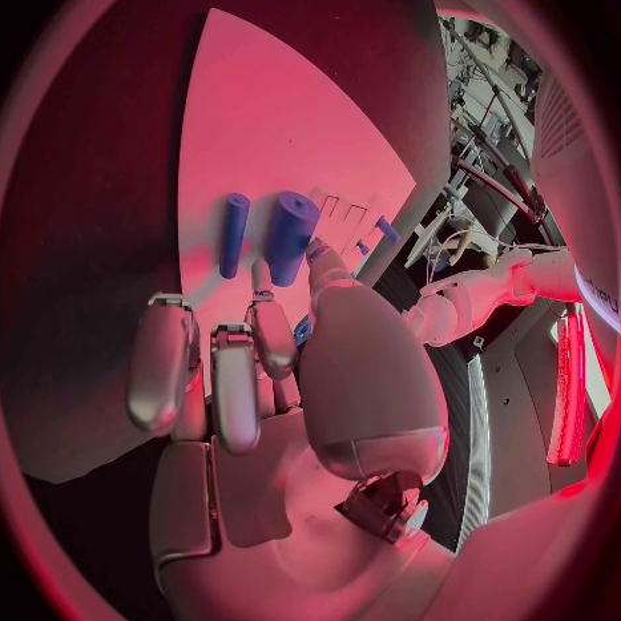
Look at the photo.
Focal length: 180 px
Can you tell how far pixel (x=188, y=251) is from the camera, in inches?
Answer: About 3.9 inches
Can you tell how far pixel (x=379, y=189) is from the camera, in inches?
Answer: About 8.4 inches
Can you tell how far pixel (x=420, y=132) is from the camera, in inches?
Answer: About 7.2 inches
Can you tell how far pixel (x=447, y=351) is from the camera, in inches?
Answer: About 80.1 inches
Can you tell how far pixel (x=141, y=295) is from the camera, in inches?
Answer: About 3.6 inches
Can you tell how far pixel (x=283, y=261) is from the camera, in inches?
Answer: About 5.6 inches
